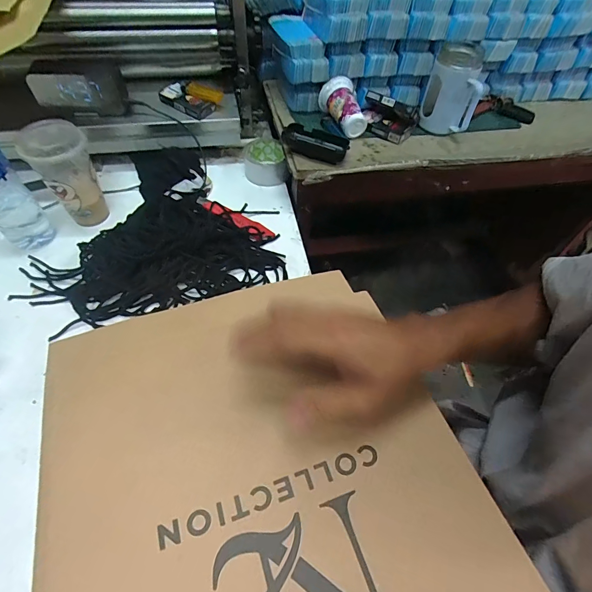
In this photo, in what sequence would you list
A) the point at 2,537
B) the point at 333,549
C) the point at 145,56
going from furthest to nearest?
the point at 145,56 → the point at 2,537 → the point at 333,549

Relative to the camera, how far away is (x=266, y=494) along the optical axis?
0.936 feet

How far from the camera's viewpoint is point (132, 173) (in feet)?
2.219

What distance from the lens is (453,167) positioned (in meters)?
0.623

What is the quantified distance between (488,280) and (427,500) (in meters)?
1.108

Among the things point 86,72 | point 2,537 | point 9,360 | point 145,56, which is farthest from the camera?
point 145,56

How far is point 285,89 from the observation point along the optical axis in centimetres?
71.0

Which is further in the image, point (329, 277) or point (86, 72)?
point (86, 72)

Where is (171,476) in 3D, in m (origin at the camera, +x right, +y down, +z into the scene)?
(-0.101, 0.147, 0.285)

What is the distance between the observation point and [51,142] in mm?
489

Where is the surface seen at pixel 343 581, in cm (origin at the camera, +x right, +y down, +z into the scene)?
(3.4, 20.8, 25.6)

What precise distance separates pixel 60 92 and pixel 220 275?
423 mm

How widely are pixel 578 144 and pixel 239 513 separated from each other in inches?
32.33

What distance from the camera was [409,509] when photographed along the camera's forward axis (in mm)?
285

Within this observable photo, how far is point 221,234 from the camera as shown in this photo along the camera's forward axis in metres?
0.564

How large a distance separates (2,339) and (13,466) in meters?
0.173

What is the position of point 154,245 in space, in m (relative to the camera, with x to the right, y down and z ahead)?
(-0.206, -0.073, 0.509)

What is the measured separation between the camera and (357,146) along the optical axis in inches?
24.44

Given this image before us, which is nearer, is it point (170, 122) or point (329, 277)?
point (329, 277)

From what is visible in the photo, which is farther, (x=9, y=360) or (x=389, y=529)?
(x=9, y=360)

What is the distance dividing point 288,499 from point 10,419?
0.350 metres

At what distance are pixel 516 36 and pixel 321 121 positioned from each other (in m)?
0.395

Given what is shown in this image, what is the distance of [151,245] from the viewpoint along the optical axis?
0.508m
